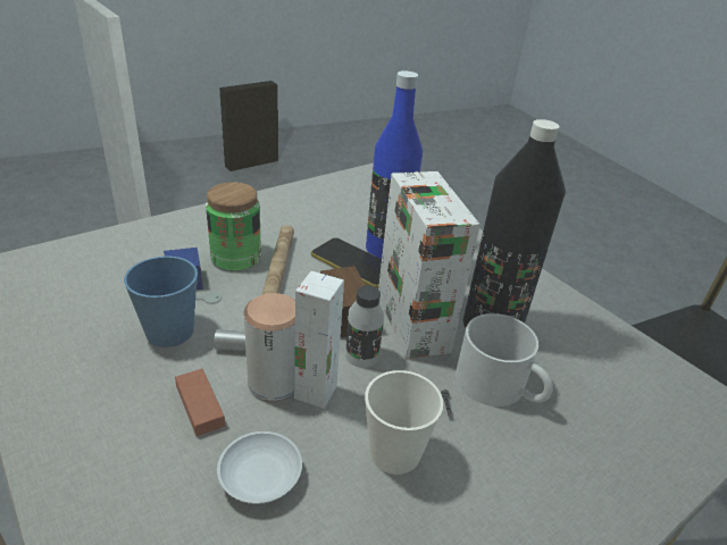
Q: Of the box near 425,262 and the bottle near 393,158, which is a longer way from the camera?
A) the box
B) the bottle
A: B) the bottle
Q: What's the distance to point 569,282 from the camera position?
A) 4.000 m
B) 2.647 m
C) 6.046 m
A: B) 2.647 m
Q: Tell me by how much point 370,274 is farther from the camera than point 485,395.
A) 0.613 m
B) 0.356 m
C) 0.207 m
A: C) 0.207 m
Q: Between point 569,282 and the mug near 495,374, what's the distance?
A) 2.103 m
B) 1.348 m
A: A) 2.103 m
